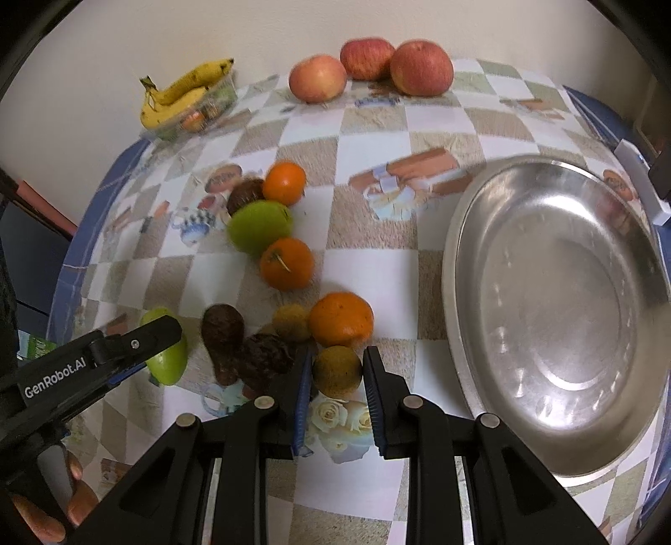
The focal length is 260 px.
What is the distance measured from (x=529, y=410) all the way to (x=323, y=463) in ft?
0.438

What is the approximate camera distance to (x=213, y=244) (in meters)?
0.218

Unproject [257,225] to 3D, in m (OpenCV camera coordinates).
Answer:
(-0.053, -0.044, 0.170)

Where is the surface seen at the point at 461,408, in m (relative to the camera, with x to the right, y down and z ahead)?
(0.075, 0.071, 0.128)

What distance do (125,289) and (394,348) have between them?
306 mm

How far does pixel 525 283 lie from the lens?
140 millimetres

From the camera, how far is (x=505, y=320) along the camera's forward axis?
0.135 metres

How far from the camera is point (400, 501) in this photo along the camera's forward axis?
0.113 meters

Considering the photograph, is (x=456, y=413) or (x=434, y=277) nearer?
(x=456, y=413)

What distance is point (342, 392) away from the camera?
0.392 ft

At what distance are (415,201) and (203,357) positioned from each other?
20.4 centimetres

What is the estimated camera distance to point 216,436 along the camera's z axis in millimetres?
65

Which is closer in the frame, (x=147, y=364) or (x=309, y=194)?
(x=147, y=364)

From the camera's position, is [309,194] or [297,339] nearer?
[297,339]

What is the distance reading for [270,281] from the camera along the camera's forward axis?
0.533 feet

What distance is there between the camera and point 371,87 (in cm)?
25.8

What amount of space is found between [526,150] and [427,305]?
7.18 inches

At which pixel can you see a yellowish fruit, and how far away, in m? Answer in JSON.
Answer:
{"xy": [336, 370], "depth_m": 0.118}
